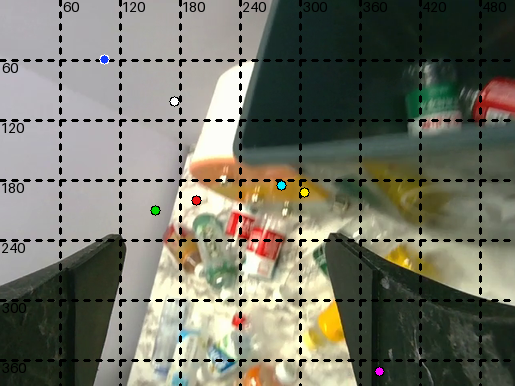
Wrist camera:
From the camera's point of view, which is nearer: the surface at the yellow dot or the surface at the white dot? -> The surface at the yellow dot
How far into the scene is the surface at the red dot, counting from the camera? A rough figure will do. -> 0.96 metres
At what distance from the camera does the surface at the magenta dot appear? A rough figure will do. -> 0.10 metres
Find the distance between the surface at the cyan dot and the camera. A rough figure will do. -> 0.52 metres
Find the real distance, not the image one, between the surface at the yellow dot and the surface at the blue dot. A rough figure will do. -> 0.55 metres
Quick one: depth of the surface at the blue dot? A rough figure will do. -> 0.75 metres
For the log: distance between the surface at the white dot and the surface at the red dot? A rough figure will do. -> 0.27 metres
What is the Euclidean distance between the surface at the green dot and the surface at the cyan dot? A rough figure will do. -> 0.64 metres
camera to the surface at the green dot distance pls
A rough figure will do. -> 1.05 metres
